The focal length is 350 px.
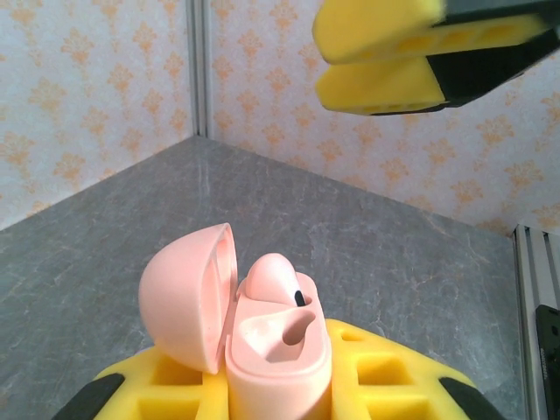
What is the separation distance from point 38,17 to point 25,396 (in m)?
0.493

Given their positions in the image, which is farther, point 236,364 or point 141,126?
point 141,126

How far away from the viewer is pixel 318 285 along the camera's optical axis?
473mm

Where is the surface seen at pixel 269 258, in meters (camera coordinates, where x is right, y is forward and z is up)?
(-0.001, 0.084, -0.012)

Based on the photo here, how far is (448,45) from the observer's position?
0.105 m

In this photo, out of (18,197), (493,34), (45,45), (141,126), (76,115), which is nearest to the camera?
(493,34)

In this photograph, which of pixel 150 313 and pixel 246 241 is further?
pixel 246 241

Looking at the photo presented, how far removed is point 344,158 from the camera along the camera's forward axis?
743 millimetres

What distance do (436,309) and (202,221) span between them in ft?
1.216

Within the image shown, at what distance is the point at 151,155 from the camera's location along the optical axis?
2.488 ft

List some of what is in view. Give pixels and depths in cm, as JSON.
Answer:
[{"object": "pale pink charging case", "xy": [278, 350], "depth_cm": 7.0}, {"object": "lid", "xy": [188, 297], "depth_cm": 5.6}]

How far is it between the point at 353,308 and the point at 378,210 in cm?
24.6

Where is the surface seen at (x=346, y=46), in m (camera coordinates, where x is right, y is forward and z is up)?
(0.022, 0.106, 0.051)

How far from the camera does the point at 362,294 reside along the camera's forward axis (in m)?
0.468

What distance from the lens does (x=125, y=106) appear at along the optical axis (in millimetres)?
669

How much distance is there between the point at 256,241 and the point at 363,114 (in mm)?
378

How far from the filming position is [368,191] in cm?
75.2

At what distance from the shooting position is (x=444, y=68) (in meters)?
0.167
